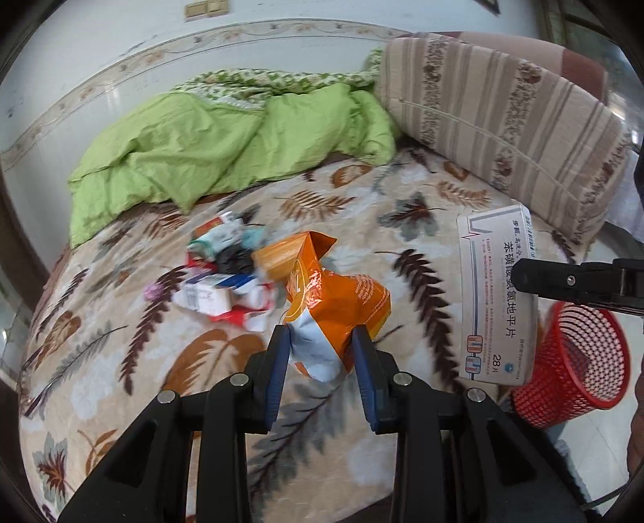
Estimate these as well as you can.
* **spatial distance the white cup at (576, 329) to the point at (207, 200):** Can't see any white cup.
* **pixel of the striped cushion:** (503, 117)
* **lens-to-point at (232, 213) distance:** 50.2 cm.
* **the point at (177, 182) depth from viewpoint:** 49.5 cm.
* **the green quilt at (225, 136) depth (from camera):** 54.7 cm.
